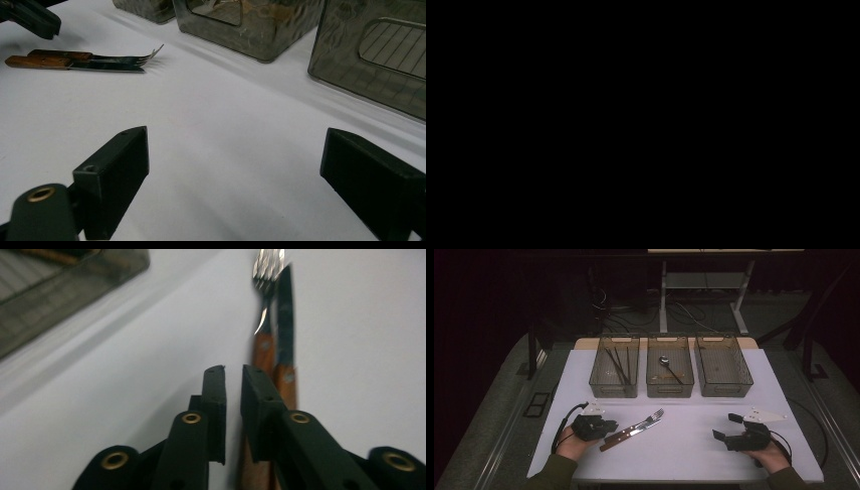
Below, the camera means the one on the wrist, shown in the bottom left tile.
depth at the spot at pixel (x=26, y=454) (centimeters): 11.2
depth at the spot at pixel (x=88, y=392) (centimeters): 13.0
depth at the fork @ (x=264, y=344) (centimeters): 14.6
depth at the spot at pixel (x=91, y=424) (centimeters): 12.2
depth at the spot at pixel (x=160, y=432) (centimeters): 12.3
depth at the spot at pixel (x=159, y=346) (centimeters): 14.8
